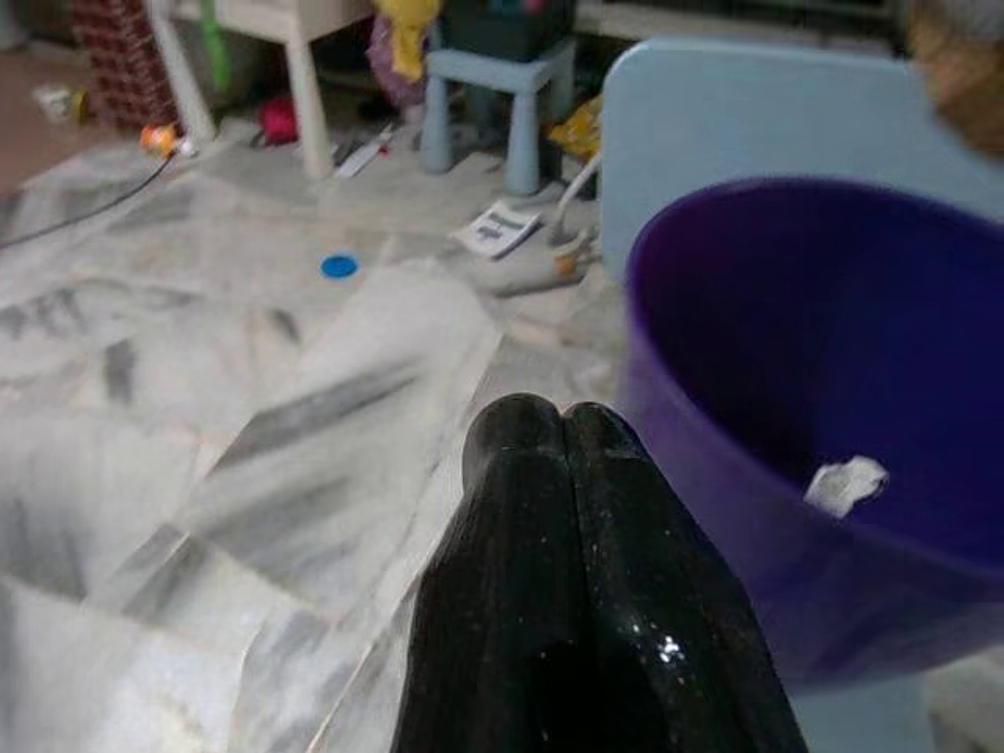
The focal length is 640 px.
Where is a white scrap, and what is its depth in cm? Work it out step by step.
Position in the image: (844, 482)
Opposite edges: (832, 465), (858, 502)
Span in pixels = sqrt((858 - 832)^2 + (502 - 465)^2) = 45 px
Actual span ≈ 2.8 cm
Distance from the camera = focal length * actual span / span in pixels = 640 * 2.8 / 45 = 39.8 cm
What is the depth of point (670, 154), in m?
0.511
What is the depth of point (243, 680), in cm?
75.1
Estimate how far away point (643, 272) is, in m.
0.349
